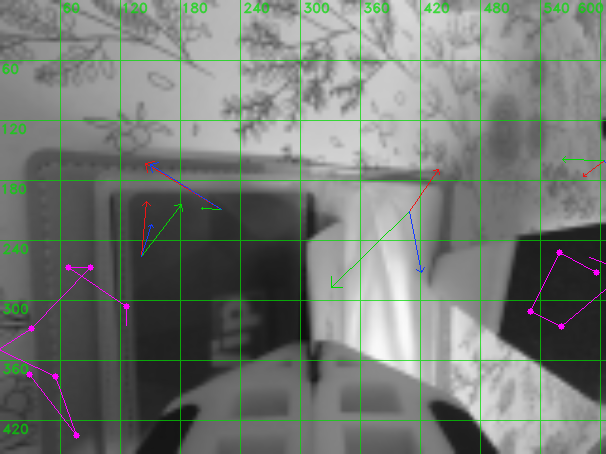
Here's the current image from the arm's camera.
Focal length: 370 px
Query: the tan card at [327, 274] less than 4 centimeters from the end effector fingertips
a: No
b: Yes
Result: b
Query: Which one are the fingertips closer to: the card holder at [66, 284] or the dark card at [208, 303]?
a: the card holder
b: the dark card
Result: b
